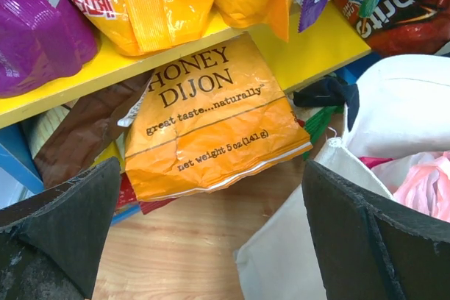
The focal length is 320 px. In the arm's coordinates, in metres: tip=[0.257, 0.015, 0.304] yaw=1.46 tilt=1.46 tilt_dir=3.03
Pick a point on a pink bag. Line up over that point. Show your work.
Pink bag: at (446, 184)
Where the gripper would land: (202, 270)
Error right in the picture: about 0.199 m
Error up in the picture: about 0.036 m
Picture right, in the arm's axes = (cos(yaw), sin(yaw)) = (cos(1.46), sin(1.46)) = (0.111, 0.994)
Picture up, in the arm's axes = (-sin(yaw), cos(yaw)) = (-0.994, 0.111)
Move = error right * picture right + error up * picture up = 0.199 * (0.111, 0.994) + 0.036 * (-0.994, 0.111) = (-0.014, 0.202) m
New position = tip + move = (0.257, 0.015) + (-0.014, 0.202) = (0.243, 0.217) m
Distance to move = sqrt((-0.014)^2 + 0.202^2) = 0.202 m
Lined up to begin with (within 0.02 m)? 0.202 >= 0.02, so no
